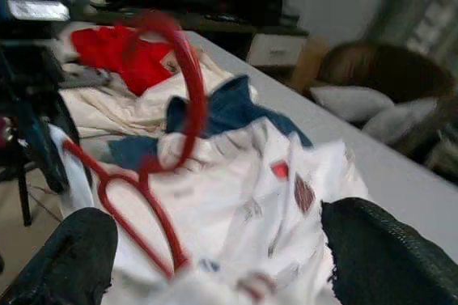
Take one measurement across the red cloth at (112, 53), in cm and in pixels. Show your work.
Actual span ≈ 20.9 cm
Edge pixels: (71, 37), (169, 76)
Span in pixels = √((169 - 71)² + (76 - 37)²) = 105 px
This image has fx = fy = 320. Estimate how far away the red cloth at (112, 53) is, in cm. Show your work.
Distance = focal length · actual span / span in pixels = 320 · 20.9 / 105 = 63.7 cm
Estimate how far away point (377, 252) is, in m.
0.076
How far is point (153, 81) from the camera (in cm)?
61.7
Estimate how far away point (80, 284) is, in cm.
7.5
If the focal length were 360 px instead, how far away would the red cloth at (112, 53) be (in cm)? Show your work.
Distance = focal length · actual span / span in pixels = 360 · 20.9 / 105 = 71.7 cm
